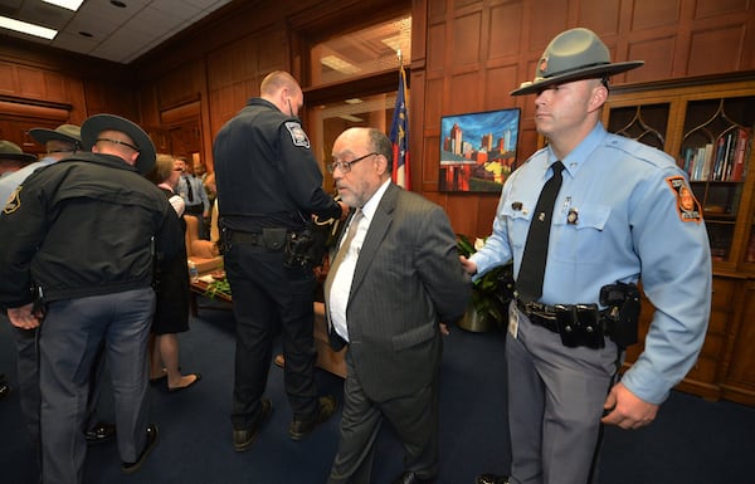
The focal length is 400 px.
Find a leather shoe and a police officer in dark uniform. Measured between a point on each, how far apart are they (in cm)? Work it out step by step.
Leather shoe: pixel (253, 431), depth ~ 184.6 cm
Police officer in dark uniform: pixel (267, 253), depth ~ 167.4 cm
Gap in the image plane ~ 83.0 cm
Depth gap = 184.6 - 167.4 = 17.2 cm
Distance = sqrt(gap in the image plane**2 + depth gap**2) = sqrt(83.0**2 + 17.2**2) = 84.8 cm
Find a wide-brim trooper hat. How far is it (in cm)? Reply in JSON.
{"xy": [574, 60], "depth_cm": 111.1}
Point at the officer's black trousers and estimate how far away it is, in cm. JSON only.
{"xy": [261, 327], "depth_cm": 175.8}
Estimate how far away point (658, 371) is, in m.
0.994
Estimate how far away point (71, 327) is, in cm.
145.2
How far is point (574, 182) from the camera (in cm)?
117.7
